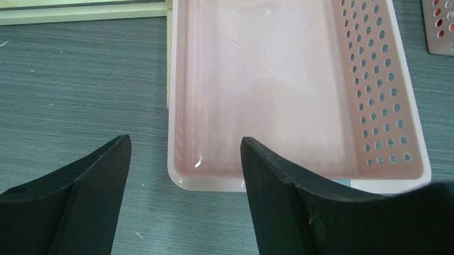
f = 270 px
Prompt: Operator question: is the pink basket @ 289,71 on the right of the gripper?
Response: yes

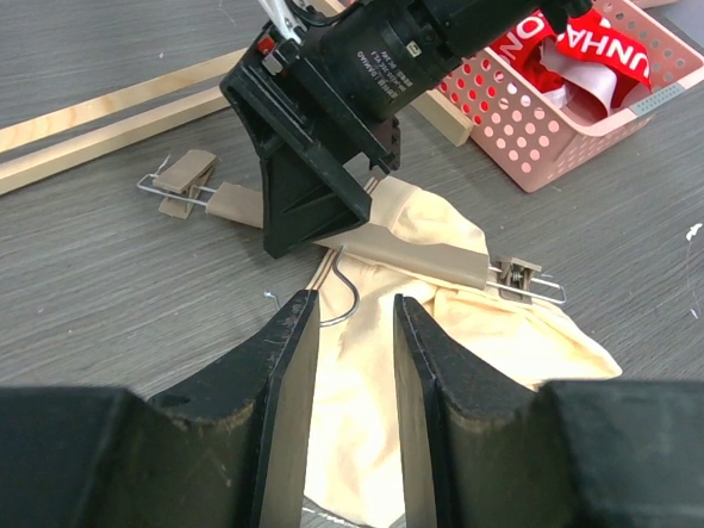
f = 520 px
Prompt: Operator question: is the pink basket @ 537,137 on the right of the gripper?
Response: yes

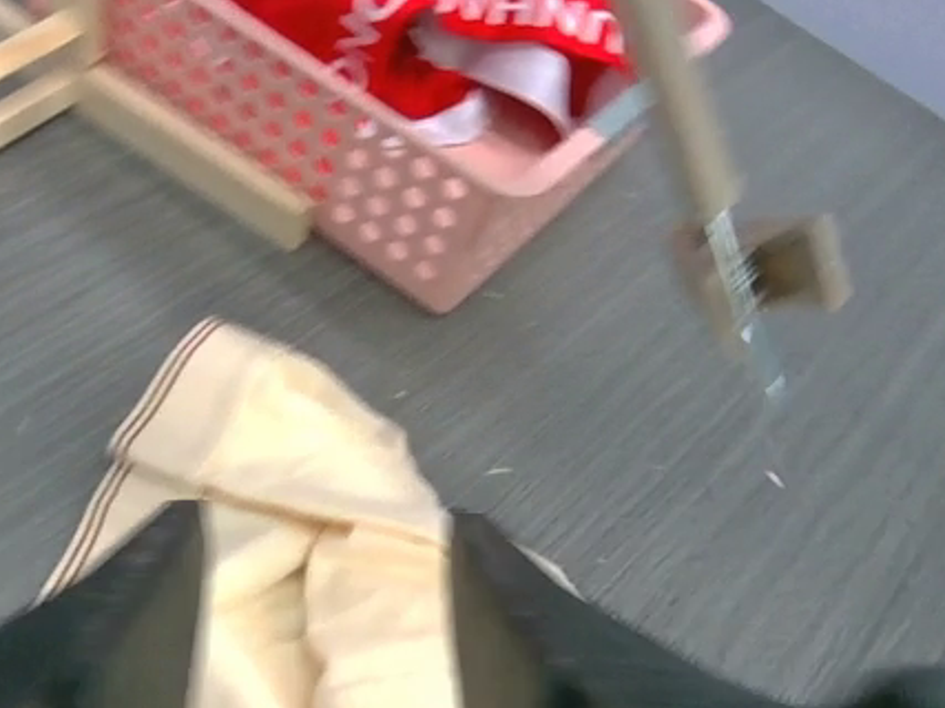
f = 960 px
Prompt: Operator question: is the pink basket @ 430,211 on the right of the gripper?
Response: yes

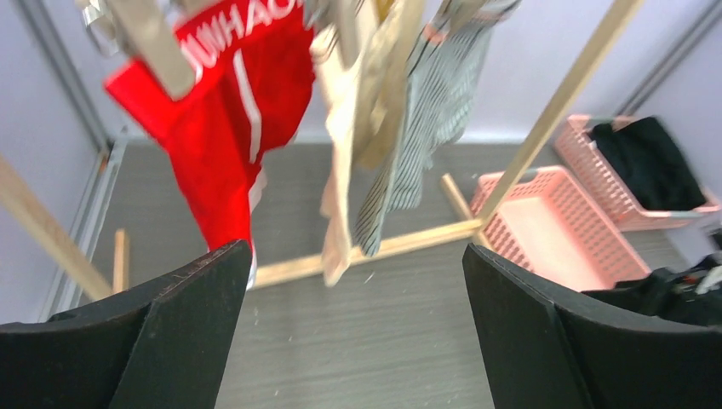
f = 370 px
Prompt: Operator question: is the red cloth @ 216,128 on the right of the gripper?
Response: no

